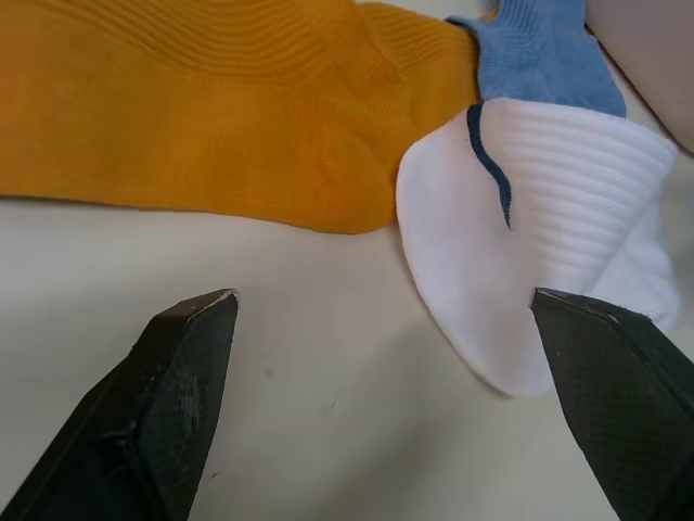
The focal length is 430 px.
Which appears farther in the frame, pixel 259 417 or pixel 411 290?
pixel 411 290

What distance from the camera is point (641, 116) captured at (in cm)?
28.8

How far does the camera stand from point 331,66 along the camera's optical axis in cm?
14.7

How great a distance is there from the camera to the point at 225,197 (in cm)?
12.3

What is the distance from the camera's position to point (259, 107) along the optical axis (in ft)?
0.441

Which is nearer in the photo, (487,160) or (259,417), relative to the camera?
(259,417)

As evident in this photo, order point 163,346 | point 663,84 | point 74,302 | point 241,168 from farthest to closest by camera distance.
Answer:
1. point 663,84
2. point 241,168
3. point 74,302
4. point 163,346

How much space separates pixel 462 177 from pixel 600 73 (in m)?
0.152

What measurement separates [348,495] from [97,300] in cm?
7.8

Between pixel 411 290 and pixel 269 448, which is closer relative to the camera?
pixel 269 448

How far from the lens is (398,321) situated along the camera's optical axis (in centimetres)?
13.5

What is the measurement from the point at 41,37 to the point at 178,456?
3.89 inches

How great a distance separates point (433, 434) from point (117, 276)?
0.095 metres

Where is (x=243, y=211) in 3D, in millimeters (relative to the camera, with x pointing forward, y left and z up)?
(125, 30, 14)

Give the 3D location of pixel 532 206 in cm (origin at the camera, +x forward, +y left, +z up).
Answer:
(12.6, -5.5, 1.6)

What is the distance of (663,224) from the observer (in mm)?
234

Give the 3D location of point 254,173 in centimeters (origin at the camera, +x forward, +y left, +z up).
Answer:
(12.8, 2.7, 2.6)

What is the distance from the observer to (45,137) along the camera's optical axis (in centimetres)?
9.9

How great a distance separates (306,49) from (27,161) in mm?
90

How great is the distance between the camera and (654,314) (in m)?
0.178

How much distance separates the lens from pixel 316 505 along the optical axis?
4.02 inches

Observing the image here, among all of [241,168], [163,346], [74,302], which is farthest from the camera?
[241,168]

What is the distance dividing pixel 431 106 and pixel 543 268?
3.34 inches
